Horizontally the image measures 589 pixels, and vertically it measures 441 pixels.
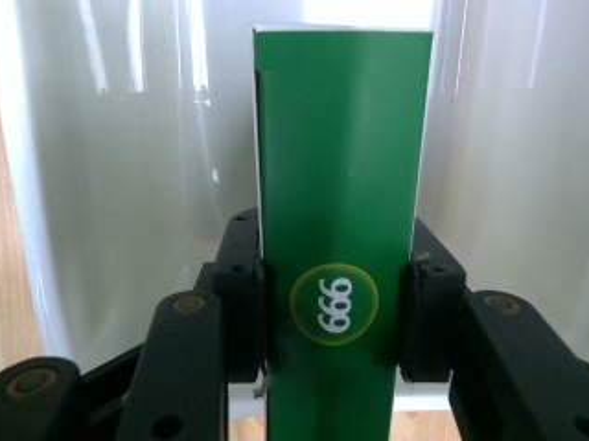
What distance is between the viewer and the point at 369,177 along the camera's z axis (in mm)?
75

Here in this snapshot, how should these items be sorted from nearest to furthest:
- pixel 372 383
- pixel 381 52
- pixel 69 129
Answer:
1. pixel 381 52
2. pixel 372 383
3. pixel 69 129

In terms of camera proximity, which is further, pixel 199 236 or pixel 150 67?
pixel 199 236

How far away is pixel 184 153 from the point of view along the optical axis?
0.22m

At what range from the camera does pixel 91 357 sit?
11.6 centimetres

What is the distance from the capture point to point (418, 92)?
0.07 m

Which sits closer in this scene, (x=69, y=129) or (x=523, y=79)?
(x=69, y=129)

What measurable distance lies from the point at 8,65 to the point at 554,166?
229 mm

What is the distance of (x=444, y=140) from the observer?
22.7 centimetres

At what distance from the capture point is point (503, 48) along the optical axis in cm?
21.5

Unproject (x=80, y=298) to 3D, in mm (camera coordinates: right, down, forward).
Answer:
(-62, 23, 114)

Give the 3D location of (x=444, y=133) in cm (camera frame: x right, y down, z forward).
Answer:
(8.4, -4.9, 22.6)

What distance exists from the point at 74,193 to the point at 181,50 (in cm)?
12.4

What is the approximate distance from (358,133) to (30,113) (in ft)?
0.25

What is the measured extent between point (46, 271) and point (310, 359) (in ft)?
0.23

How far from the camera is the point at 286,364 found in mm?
87

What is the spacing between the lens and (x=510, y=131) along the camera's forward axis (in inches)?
8.85

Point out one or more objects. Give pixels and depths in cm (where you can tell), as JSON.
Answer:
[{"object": "white plastic tub", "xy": [543, 166]}, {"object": "green box", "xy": [337, 239], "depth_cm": 7.9}]
